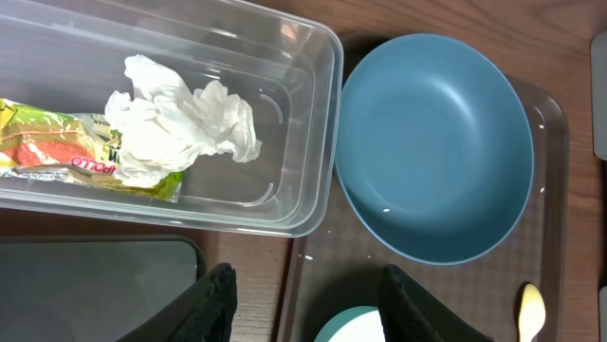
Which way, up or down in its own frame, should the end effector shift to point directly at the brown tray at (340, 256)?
down
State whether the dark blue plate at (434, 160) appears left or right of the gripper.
right
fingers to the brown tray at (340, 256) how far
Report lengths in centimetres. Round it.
approximately 20 cm
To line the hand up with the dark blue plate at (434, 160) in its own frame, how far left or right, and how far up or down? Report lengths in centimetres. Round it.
right 13 cm; down 6 cm
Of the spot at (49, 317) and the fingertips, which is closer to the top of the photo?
the fingertips
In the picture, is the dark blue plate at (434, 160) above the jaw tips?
yes
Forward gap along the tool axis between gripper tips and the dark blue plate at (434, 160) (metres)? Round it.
approximately 0.22 m
